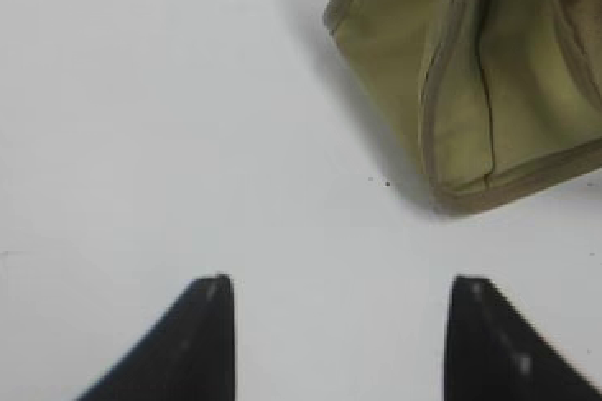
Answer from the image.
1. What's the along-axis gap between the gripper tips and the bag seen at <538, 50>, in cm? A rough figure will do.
around 22 cm
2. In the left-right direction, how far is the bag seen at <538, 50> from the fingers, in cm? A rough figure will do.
right: 8 cm
